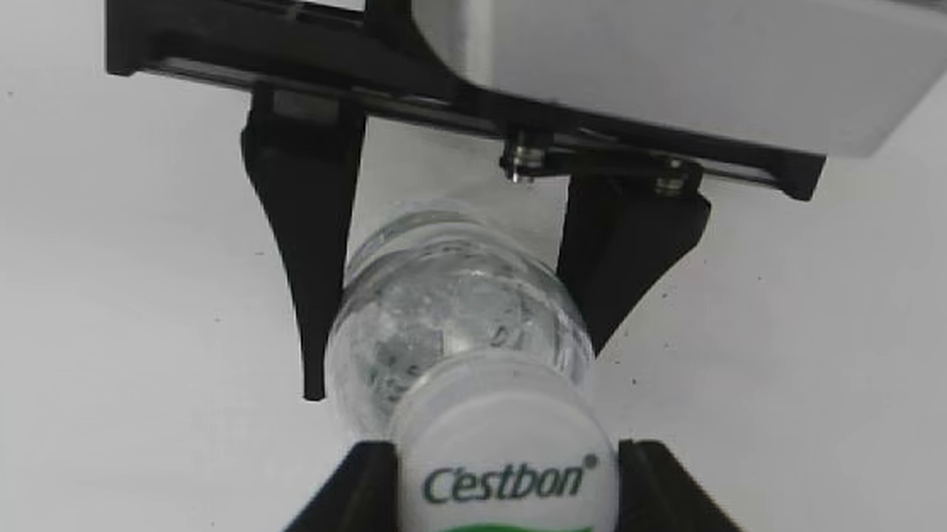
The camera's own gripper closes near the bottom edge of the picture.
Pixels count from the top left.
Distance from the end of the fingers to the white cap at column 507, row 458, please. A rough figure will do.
Around 2 centimetres to the white cap at column 507, row 458.
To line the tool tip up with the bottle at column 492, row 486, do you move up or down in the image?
Up, in the camera frame.
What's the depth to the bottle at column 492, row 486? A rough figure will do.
Looks like 11 centimetres.
